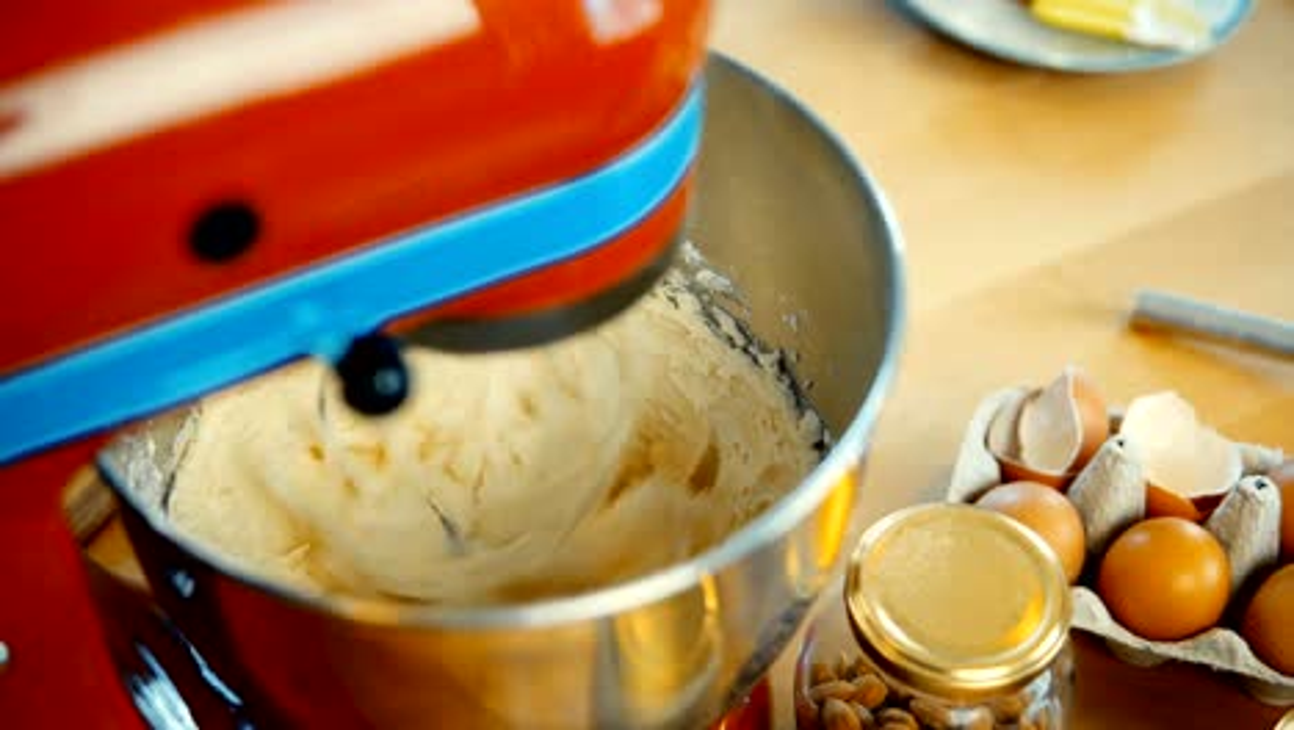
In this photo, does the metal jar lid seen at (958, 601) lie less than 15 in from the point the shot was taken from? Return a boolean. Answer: False
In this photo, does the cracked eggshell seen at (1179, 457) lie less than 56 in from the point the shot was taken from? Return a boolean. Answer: True
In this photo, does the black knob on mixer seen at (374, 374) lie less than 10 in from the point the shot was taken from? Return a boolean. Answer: False
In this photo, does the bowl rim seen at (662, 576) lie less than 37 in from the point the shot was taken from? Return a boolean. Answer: True
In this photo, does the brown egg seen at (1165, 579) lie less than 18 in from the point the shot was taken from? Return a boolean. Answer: False
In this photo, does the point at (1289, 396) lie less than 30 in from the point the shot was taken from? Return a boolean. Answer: False
